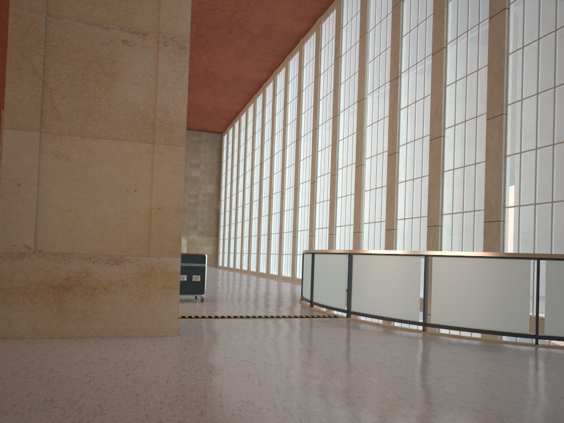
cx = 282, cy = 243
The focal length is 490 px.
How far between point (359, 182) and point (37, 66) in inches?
751

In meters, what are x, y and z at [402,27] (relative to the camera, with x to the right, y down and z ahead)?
(5.54, -9.90, 22.31)

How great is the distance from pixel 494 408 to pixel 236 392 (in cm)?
278

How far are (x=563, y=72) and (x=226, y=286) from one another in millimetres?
16071

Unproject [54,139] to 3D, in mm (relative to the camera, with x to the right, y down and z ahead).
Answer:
(-3949, -1800, 8451)

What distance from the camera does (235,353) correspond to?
7.62m

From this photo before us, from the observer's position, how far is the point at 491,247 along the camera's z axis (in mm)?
16176

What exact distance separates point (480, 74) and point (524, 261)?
1033 centimetres

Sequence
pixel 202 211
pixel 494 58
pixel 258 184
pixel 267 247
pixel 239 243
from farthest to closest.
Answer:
1. pixel 202 211
2. pixel 239 243
3. pixel 258 184
4. pixel 267 247
5. pixel 494 58

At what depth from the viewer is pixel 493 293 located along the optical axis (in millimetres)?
9742

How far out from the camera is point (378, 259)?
11658 mm

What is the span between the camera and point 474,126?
17.4m

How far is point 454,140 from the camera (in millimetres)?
18433

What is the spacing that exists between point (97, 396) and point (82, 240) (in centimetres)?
414

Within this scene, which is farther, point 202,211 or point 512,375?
point 202,211

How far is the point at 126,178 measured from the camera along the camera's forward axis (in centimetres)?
881

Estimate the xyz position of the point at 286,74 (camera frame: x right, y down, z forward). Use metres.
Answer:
(0.37, -13.35, 38.40)

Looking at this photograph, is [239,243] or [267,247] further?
[239,243]

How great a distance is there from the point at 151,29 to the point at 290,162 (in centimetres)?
2832

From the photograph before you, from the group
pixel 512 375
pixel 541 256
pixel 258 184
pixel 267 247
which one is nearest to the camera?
pixel 512 375

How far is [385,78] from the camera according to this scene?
23.7 m

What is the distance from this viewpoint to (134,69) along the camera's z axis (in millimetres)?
8880

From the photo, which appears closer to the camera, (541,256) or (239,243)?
(541,256)
